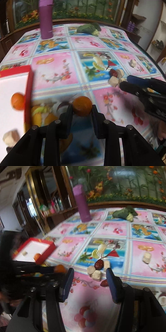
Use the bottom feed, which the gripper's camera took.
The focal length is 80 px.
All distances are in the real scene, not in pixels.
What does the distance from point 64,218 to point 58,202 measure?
1.656ft

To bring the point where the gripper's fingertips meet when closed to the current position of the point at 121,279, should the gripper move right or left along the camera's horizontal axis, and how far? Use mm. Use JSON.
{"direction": "right", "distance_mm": 64}

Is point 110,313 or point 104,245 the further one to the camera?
point 104,245

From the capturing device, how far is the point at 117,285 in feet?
0.234

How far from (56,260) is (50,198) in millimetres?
2181

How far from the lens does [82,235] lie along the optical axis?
0.314m

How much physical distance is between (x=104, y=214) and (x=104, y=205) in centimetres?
78.0

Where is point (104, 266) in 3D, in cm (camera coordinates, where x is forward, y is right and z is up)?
(15.4, 4.3, -3.6)

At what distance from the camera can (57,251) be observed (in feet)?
0.903

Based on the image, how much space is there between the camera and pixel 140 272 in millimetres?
129

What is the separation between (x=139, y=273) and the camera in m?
0.128

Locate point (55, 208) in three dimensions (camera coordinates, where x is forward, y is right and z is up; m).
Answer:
(1.543, -0.644, 0.931)

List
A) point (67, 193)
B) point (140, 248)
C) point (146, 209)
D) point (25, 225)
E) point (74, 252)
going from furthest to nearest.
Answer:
1. point (25, 225)
2. point (67, 193)
3. point (146, 209)
4. point (74, 252)
5. point (140, 248)

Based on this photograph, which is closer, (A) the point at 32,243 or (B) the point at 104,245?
(B) the point at 104,245

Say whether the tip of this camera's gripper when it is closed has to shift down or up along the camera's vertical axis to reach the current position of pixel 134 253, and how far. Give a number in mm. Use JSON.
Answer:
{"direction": "up", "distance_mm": 26}

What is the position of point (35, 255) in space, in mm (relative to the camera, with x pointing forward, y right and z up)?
(235, -165, -23)

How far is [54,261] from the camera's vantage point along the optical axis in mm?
237

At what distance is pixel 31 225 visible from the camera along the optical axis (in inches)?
115.14

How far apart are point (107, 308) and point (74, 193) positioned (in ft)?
1.529

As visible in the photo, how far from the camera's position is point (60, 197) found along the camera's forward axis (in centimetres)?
129.1

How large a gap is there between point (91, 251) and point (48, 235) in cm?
30.8

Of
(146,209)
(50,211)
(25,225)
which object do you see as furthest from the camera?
(25,225)

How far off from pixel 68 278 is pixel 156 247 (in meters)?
0.245

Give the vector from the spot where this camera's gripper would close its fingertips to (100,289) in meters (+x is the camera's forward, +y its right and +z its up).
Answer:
(0.005, 0.021, -0.039)

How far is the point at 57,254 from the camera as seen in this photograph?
0.867 feet

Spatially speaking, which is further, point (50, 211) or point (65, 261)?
point (50, 211)

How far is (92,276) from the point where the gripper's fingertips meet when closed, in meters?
0.024
